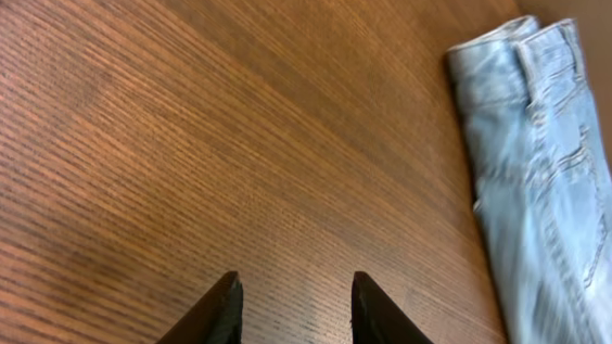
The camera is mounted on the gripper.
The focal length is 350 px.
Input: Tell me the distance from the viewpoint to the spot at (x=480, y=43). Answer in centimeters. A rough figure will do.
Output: around 21cm
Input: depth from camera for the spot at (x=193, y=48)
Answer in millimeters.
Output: around 126mm
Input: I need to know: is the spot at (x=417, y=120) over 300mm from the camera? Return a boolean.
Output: false
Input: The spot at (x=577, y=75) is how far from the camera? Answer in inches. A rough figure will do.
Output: around 10in
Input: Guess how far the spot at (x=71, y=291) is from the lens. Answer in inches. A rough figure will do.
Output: around 4in
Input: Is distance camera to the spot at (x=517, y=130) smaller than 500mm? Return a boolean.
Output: true
